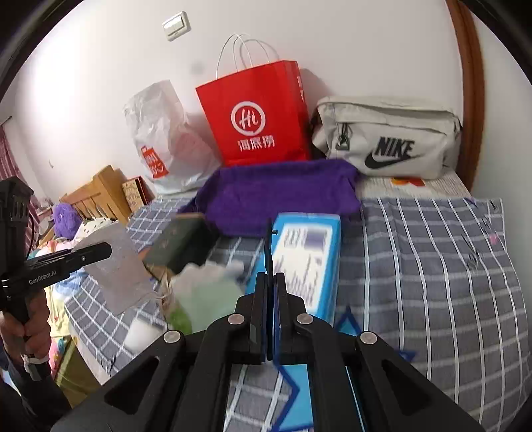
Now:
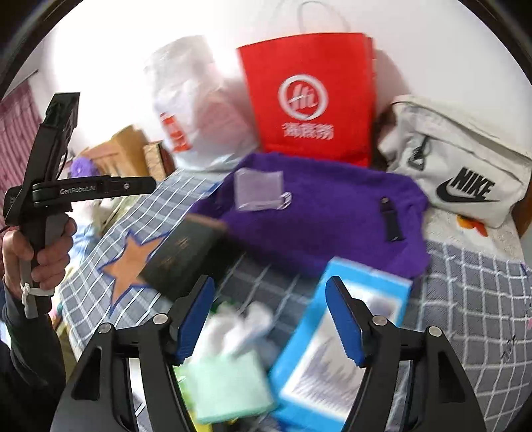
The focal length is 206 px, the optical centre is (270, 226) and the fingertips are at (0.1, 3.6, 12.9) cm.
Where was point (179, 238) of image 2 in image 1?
[171, 229]
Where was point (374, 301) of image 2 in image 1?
[309, 231]
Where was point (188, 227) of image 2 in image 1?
[176, 221]
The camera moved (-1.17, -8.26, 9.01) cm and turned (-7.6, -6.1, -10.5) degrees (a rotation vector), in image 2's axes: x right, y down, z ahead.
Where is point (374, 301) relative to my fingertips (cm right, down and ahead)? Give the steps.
Same point in image 1: (309, 231)
Lens distortion: too large to triangulate
Depth by eye ≈ 15.6 cm
Right of the camera ≈ 9.2 cm
Down from the camera ≈ 6.7 cm
Offset = (right, down, depth) - fingertips = (9.2, 6.7, 15.6) - (0.1, 3.6, 12.9) = (9.1, 3.1, 2.7) cm
Between the fingers? no
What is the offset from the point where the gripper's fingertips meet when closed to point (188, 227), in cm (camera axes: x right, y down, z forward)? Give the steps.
Same point in image 1: (176, 221)
Lens distortion: small
With the camera's turn undone = (176, 221) rotated by (7.6, 6.1, 10.5) degrees = (205, 180)
Disparity in y = 180 - 227 = -47 px
Pixels from centre = 180 - 226 = -46 px
Depth = (focal length * move down - pixels from centre * move ahead) / disparity = (206 * (-8.26) - (-46) * 9.01) / (-47) = (-1701.56 - (-414.46)) / (-47) = -1287.1 / (-47) = 27.4 cm
Right of the camera ≈ -11.6 cm
Down from the camera ≈ 0.1 cm
Offset = (right, down, depth) - fingertips = (-11.6, 0.1, 27.4) - (0.1, 3.6, 12.9) = (-11.7, -3.5, 14.5) cm
Between the fingers? no
